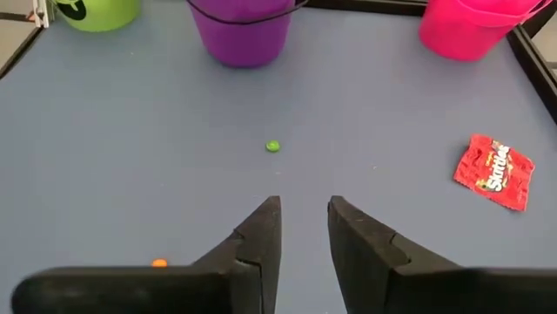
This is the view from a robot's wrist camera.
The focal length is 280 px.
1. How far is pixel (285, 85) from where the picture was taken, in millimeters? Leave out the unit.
379
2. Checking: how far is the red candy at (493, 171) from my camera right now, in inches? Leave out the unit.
12.4
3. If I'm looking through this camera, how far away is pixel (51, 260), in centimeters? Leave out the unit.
24.8
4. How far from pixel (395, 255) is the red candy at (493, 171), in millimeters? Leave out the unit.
331
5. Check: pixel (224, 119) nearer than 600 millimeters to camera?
yes
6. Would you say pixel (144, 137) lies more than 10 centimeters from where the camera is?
yes
